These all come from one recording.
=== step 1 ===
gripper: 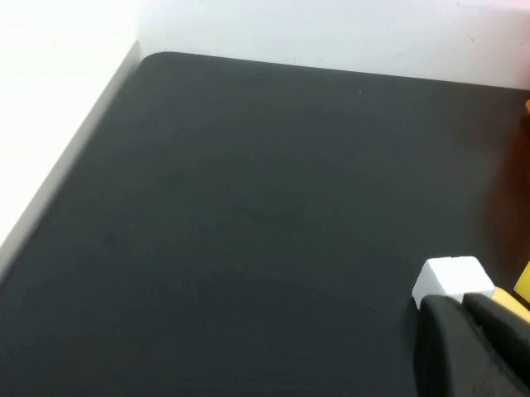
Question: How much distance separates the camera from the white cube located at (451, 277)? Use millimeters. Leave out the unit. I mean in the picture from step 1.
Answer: 290

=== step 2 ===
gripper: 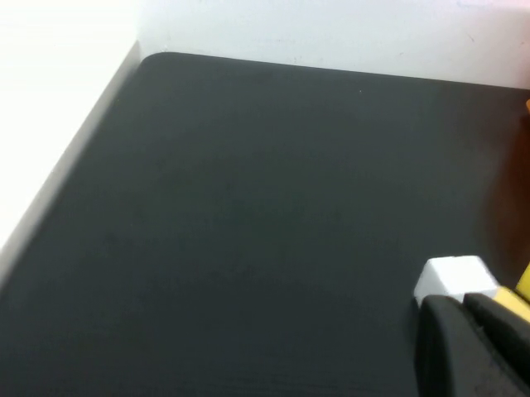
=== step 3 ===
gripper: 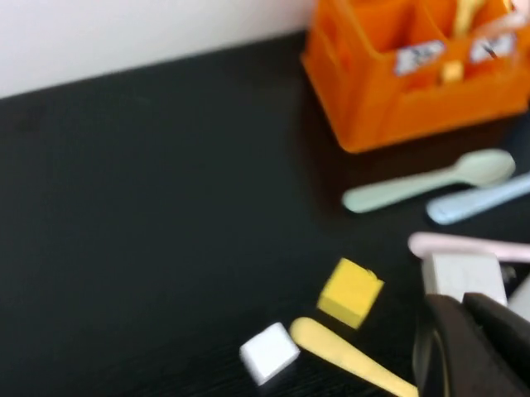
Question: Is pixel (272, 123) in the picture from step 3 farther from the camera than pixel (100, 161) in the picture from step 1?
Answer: Yes.

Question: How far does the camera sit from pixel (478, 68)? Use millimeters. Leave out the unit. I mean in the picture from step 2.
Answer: 548

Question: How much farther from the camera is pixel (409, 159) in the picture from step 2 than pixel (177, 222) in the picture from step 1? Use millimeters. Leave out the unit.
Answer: 94

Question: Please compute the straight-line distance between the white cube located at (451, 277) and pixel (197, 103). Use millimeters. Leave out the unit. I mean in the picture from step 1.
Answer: 270

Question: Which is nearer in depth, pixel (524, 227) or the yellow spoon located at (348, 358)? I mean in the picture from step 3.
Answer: yellow spoon located at (348, 358)

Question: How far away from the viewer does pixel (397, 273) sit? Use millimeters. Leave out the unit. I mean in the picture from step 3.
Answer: 426

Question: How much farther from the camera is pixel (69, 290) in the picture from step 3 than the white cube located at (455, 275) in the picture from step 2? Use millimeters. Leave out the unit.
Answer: 89

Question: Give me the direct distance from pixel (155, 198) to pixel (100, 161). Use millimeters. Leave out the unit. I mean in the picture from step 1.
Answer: 58

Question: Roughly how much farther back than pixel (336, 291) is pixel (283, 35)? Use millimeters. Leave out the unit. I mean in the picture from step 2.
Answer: 221

